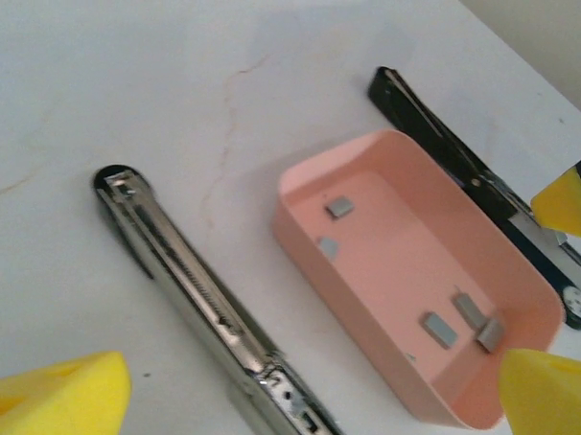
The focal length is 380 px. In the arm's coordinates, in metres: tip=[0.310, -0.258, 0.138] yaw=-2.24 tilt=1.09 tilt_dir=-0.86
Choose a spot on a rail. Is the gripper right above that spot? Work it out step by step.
Rail: pixel (206, 297)
Spot straight below the gripper: (232, 429)
Error right in the picture ~ -0.023 m
Error up in the picture ~ 0.057 m
Picture right, in the arm's axes = (cos(yaw), sin(yaw)) = (cos(-2.24), sin(-2.24)) = (-0.620, -0.784)
Picture up, in the arm's axes = (-sin(yaw), cos(yaw)) = (0.784, -0.620)
Move = error right * picture right + error up * picture up = -0.023 * (-0.620, -0.784) + 0.057 * (0.784, -0.620) = (0.059, -0.017) m
New position = tip + move = (0.310, -0.258) + (0.059, -0.017) = (0.369, -0.275) m
Length of the move = sqrt(0.059**2 + (-0.017)**2) = 0.061 m
Lined up (within 0.02 m)? 0.061 >= 0.02, so no
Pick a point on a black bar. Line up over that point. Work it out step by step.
Black bar: pixel (451, 158)
Spot straight below the gripper: (232, 429)
Error right in the picture ~ 0.169 m
Error up in the picture ~ 0.220 m
Picture right, in the arm's axes = (cos(yaw), sin(yaw)) = (cos(-2.24), sin(-2.24)) = (-0.620, -0.784)
Picture up, in the arm's axes = (-sin(yaw), cos(yaw)) = (0.784, -0.620)
Move = error right * picture right + error up * picture up = 0.169 * (-0.620, -0.784) + 0.220 * (0.784, -0.620) = (0.068, -0.269) m
New position = tip + move = (0.310, -0.258) + (0.068, -0.269) = (0.378, -0.527) m
Length of the move = sqrt(0.068**2 + (-0.269)**2) = 0.277 m
Lined up to begin with (within 0.02 m)? 0.277 >= 0.02, so no
